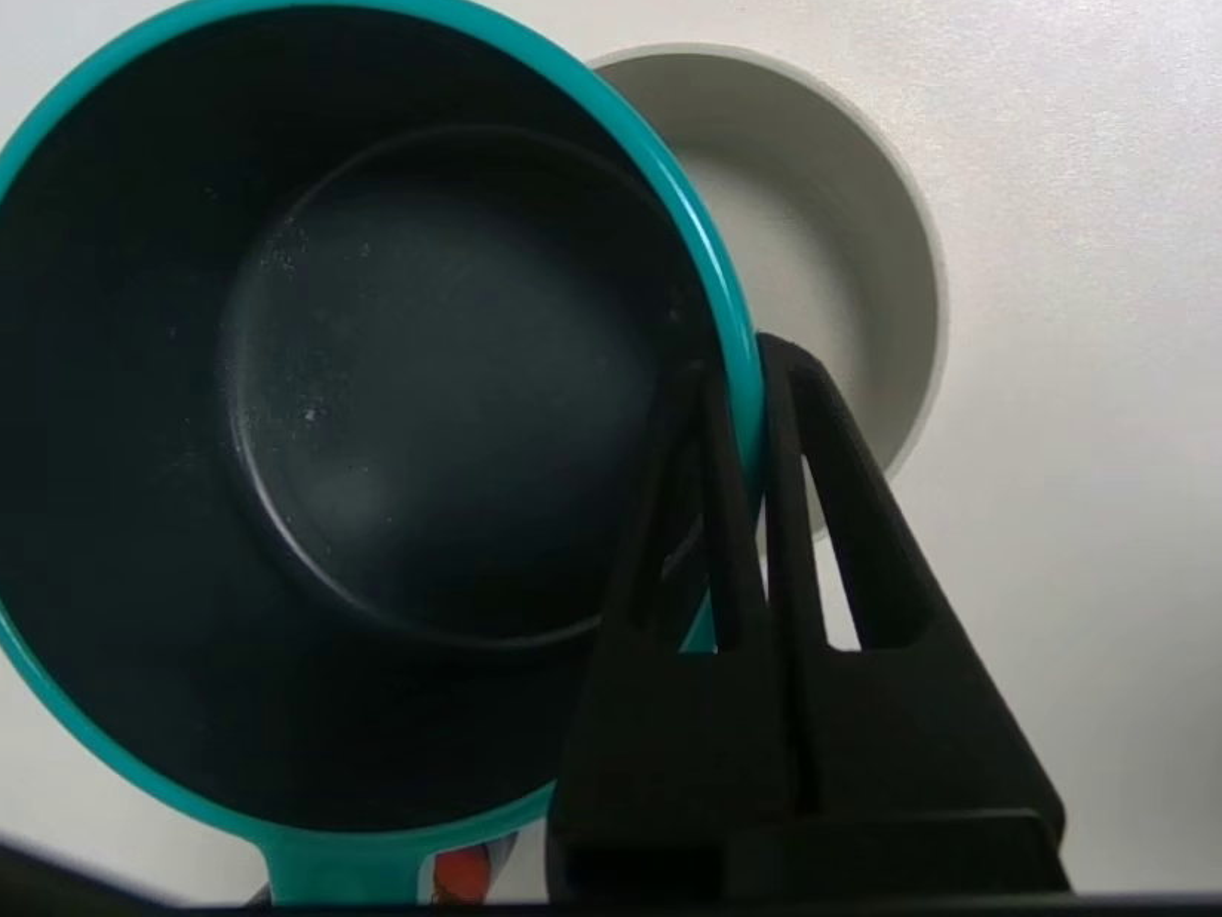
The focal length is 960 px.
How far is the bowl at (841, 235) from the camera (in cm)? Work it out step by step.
Real span ≈ 10.3 cm
Opposite edges: (704, 44), (929, 406)
Span in pixels = √((929 − 704)² + (406 − 44)²) = 426 px
Depth = focal length × real span ÷ span in pixels = 960 × 10.3 ÷ 426 = 23.2 cm
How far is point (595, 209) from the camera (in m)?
0.168
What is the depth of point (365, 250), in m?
0.176
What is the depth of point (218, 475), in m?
0.177
